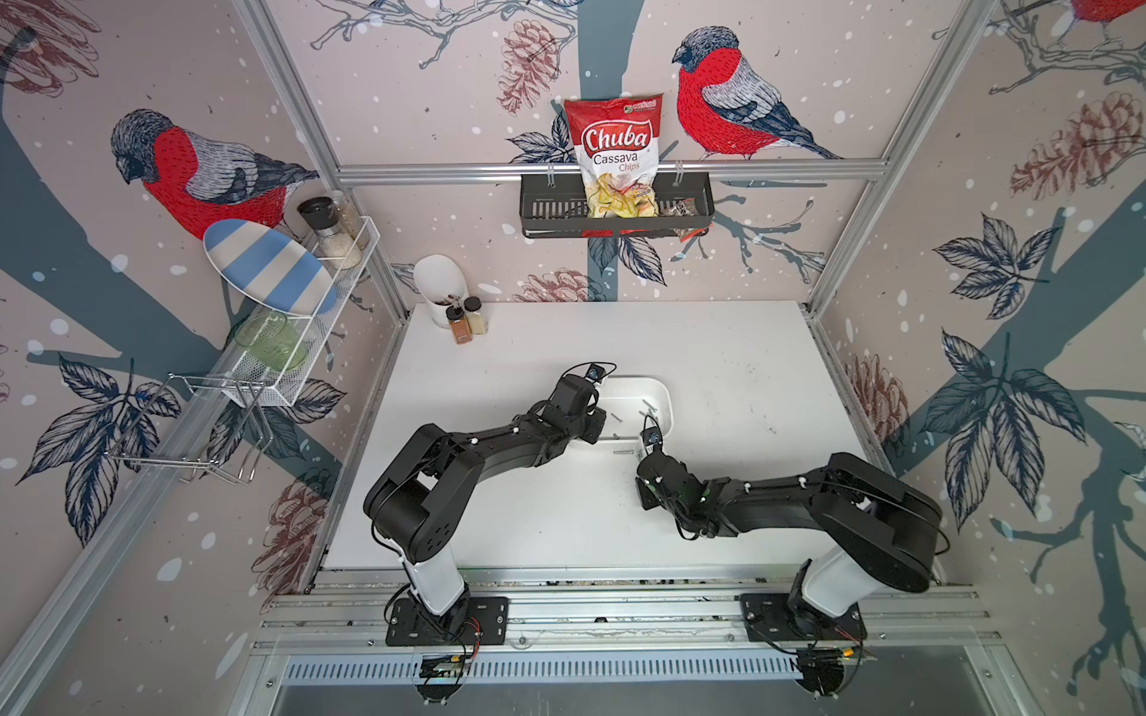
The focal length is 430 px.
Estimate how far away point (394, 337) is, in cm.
124.7
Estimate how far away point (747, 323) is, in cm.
121.0
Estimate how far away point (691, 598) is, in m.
0.783
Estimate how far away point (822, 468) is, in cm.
52.4
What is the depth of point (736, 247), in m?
1.164
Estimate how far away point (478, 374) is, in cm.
110.3
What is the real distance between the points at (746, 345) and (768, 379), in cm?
11.9
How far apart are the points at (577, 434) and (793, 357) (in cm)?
66.0
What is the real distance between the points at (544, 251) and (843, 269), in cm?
79.2
